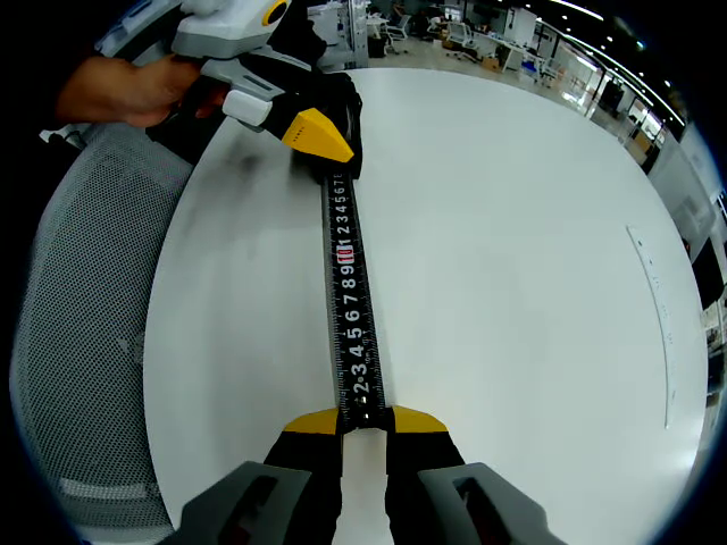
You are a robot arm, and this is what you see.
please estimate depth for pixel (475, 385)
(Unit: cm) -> The z-distance from the camera to pixel (475, 385) is 12.6 cm.
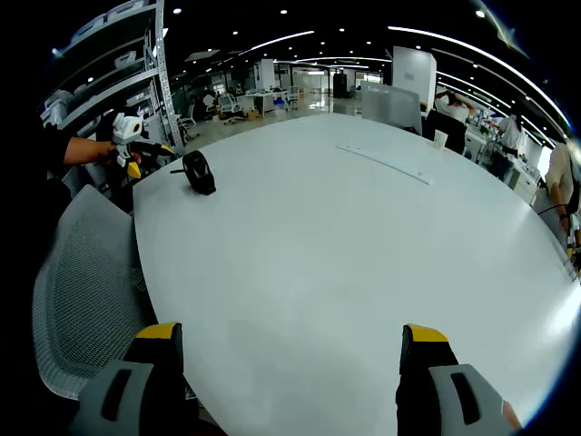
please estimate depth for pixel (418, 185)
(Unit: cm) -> The z-distance from the camera to pixel (418, 185) is 35.6 cm.
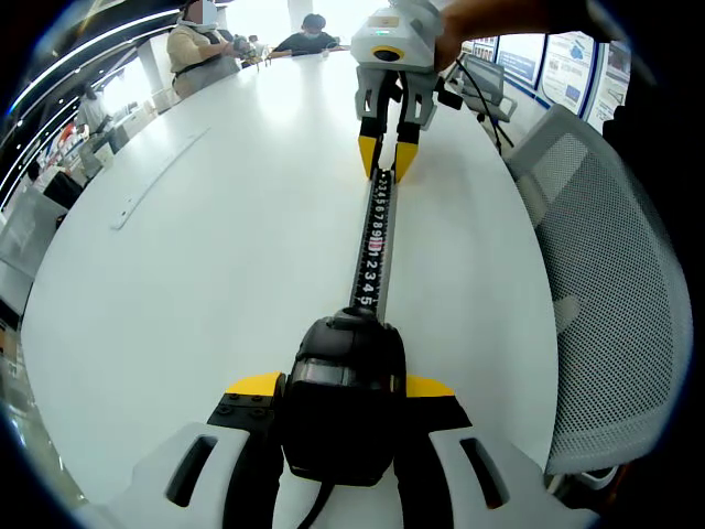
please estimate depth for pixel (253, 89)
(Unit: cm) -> The z-distance from the camera to pixel (253, 89) is 54.1 cm.
